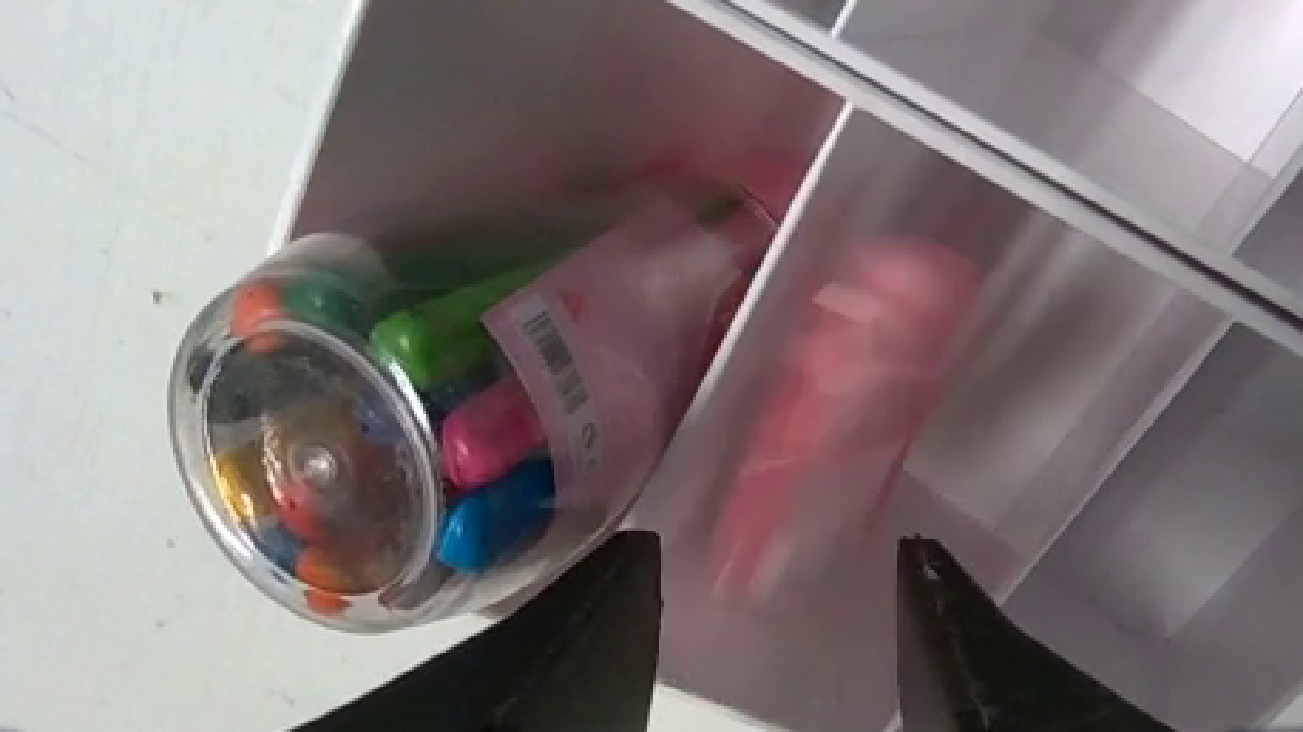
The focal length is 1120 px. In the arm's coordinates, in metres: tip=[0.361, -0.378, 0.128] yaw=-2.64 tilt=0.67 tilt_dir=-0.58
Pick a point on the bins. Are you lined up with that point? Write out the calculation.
Bins: at (1063, 200)
Spot straight below the gripper: (967, 372)
Offset right in the picture ≈ 0.034 m
Offset up in the picture ≈ 0.047 m
Picture right, in the arm's axes = (cos(yaw), sin(yaw)) = (cos(-2.64), sin(-2.64)) = (-0.877, -0.481)
Picture up, in the arm's axes = (-sin(yaw), cos(yaw)) = (0.481, -0.877)
Move = offset right * picture right + offset up * picture up = 0.034 * (-0.877, -0.481) + 0.047 * (0.481, -0.877) = (-0.007, -0.058) m
New position = tip + move = (0.361, -0.378) + (-0.007, -0.058) = (0.354, -0.436) m
Distance to move = sqrt((-0.007)^2 + (-0.058)^2) = 0.058 m
Lined up (within 0.02 m)? 0.058 >= 0.02, so no
